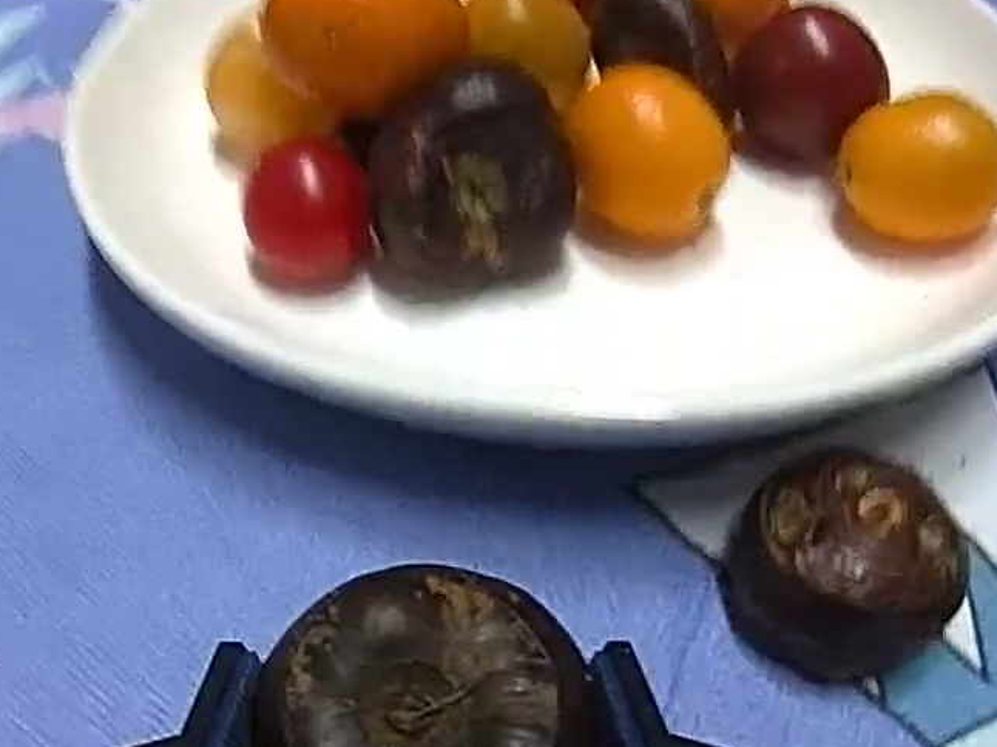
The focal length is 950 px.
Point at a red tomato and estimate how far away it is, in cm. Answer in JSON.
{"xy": [309, 204], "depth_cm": 18.6}
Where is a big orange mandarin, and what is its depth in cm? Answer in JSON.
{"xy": [360, 23], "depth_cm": 17.6}
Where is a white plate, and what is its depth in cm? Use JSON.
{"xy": [772, 323], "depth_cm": 18.6}
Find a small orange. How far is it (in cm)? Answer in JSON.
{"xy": [652, 148], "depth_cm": 18.3}
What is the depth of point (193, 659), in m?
0.158
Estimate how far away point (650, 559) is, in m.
0.162
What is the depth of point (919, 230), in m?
0.184
